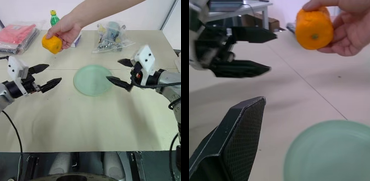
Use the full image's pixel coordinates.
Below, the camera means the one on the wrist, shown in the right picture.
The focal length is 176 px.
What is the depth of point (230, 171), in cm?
6.1
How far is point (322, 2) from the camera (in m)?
0.246
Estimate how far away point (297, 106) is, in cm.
41.2
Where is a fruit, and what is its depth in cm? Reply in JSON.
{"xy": [314, 28], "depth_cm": 25.8}
